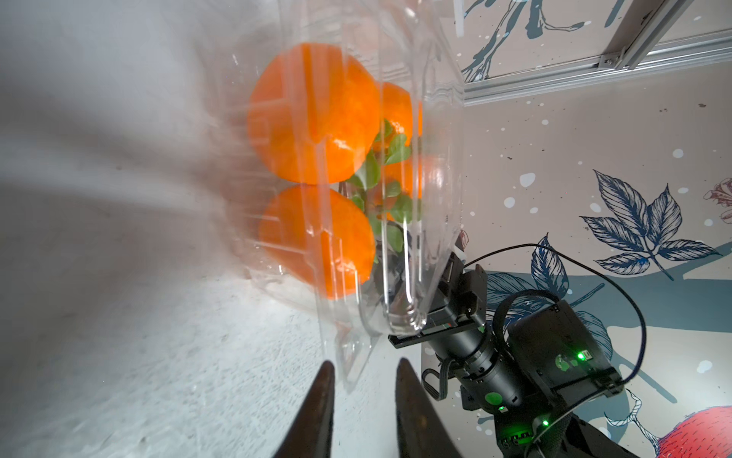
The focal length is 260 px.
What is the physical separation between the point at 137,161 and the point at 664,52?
2.790 feet

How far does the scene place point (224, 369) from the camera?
0.414ft

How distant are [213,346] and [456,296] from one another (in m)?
0.18

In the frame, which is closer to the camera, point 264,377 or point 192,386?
point 192,386

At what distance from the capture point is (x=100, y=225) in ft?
0.27

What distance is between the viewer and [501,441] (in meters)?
0.23

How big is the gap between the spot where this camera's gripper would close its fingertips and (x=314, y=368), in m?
0.12

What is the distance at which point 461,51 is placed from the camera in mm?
565

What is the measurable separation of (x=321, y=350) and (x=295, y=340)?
0.04m

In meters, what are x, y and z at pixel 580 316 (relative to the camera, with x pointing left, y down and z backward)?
(-0.439, 0.178, -0.523)

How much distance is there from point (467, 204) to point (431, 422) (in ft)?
2.08

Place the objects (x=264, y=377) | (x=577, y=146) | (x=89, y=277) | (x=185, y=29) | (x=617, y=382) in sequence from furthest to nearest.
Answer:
(x=577, y=146) → (x=617, y=382) → (x=264, y=377) → (x=185, y=29) → (x=89, y=277)

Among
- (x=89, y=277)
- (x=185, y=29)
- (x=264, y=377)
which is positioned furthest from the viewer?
(x=264, y=377)

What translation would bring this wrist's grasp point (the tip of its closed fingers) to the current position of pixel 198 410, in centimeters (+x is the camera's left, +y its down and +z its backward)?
(7.4, 2.7, -1.9)

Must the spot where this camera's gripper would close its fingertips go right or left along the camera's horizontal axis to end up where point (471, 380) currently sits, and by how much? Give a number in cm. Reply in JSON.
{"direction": "right", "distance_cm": 10.0}

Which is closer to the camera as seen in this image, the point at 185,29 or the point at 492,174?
the point at 185,29

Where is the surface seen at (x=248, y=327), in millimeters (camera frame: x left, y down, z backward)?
(63, 52, -139)

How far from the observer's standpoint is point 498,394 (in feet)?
0.78

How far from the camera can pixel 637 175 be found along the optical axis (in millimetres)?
513

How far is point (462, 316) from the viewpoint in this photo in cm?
21.5

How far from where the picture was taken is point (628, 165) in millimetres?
521

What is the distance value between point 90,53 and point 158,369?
4.12 inches

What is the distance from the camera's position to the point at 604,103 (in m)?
0.56

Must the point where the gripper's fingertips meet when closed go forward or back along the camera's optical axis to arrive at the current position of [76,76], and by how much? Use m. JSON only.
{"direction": "back", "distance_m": 0.018}

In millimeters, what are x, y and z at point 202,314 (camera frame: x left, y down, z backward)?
(73, 38, -116)

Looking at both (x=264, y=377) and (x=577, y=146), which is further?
(x=577, y=146)

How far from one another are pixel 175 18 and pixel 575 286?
0.70m
